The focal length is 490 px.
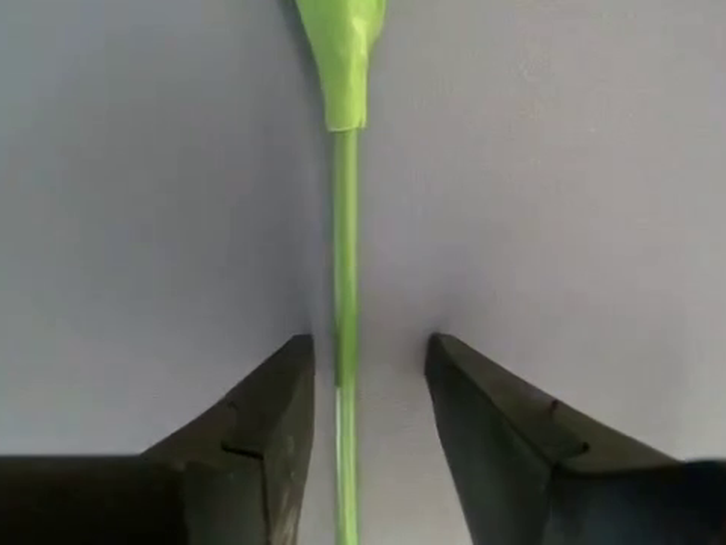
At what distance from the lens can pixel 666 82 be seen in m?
0.09

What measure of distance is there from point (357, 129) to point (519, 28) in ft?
0.10

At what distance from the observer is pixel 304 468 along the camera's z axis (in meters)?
0.09

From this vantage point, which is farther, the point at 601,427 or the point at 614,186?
the point at 614,186

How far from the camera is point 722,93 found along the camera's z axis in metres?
0.09

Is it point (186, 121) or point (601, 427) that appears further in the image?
point (186, 121)

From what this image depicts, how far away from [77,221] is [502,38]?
0.284 feet

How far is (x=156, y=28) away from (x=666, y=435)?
0.412 feet

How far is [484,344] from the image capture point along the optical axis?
9.8 cm

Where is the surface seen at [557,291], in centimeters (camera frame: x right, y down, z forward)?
(3.6, 0.4, 9.5)

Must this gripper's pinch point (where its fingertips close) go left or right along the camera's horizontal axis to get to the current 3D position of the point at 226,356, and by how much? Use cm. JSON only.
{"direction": "left", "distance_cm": 3.1}

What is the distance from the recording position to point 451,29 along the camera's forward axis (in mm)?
86

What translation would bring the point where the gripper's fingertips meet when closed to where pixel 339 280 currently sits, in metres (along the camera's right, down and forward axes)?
(-0.008, -0.018, -0.016)

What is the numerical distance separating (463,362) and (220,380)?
0.05 m

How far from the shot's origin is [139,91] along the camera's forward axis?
8.9 cm

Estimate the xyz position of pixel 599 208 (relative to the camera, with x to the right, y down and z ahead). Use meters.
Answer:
(0.042, -0.012, 0.092)

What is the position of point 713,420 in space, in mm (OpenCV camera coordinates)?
(69, 29, 101)

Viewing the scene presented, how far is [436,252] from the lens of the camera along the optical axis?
9.3 cm

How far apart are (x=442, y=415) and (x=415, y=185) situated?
4.4 centimetres

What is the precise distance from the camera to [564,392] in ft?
0.33

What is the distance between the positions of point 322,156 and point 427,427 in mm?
58

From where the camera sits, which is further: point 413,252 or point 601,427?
point 413,252

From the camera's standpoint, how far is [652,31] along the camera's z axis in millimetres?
86

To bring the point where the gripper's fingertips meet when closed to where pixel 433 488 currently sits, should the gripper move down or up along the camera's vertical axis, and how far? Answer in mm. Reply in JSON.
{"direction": "down", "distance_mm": 27}

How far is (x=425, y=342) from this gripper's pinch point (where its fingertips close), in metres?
0.02
